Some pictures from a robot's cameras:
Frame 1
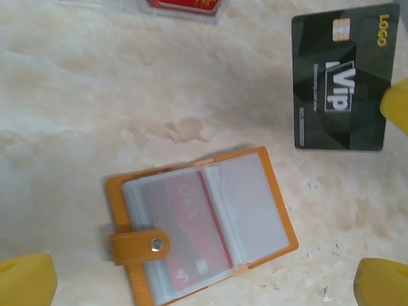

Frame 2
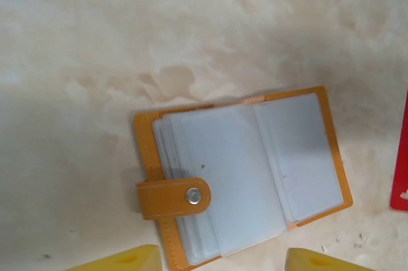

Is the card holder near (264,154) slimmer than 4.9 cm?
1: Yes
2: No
2: No

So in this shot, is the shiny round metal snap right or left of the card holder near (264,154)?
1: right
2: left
2: left

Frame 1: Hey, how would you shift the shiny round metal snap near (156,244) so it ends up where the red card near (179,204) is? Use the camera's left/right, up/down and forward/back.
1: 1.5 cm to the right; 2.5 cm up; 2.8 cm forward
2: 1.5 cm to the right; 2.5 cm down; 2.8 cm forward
1: 1.5 cm to the right; 2.5 cm up; 2.8 cm forward

